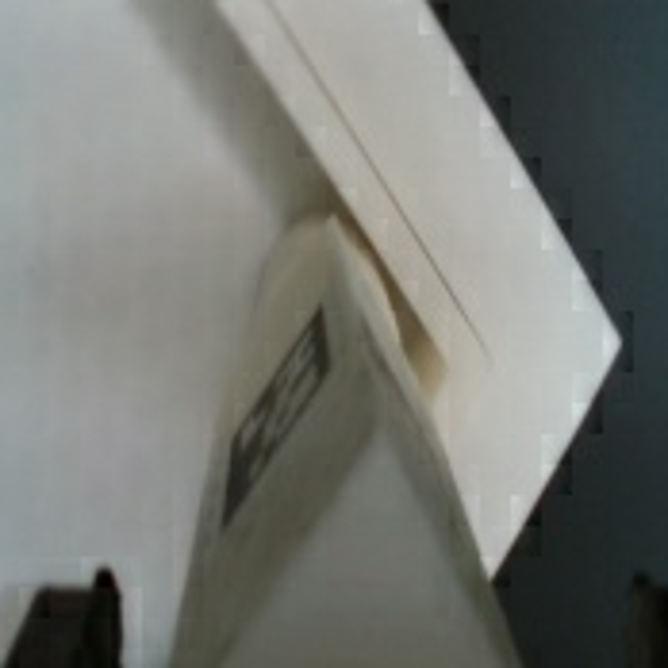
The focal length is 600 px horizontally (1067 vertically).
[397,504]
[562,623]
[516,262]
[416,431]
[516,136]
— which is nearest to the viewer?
[397,504]

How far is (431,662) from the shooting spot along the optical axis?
0.06 m

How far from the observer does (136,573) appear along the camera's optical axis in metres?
0.16

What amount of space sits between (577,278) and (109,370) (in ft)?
0.36

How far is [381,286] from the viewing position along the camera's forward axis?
0.13 metres

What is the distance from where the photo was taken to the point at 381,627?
6.3cm

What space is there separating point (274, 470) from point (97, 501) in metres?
0.09

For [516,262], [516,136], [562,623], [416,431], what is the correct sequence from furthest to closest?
[562,623]
[516,136]
[516,262]
[416,431]

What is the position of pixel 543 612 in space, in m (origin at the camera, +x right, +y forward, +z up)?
(0.058, 0.170, -0.043)

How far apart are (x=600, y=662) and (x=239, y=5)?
0.14 m

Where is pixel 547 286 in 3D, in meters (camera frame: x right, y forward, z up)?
(0.044, 0.126, 0.006)

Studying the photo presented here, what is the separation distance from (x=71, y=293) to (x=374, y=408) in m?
0.11

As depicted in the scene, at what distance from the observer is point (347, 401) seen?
0.07 metres

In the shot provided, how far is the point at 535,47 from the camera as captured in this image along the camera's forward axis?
0.481 ft

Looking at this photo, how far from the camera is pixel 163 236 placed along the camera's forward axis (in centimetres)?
14.5

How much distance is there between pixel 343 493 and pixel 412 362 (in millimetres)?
71

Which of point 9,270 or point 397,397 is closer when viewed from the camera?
point 397,397

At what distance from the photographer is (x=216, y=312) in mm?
148

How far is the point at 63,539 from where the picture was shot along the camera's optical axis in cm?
15.5

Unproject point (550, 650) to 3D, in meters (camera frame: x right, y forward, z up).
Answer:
(0.061, 0.172, -0.050)

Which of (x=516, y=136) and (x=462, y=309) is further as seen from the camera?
(x=516, y=136)

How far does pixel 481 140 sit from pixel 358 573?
73 millimetres

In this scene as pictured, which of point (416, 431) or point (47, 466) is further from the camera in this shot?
point (47, 466)
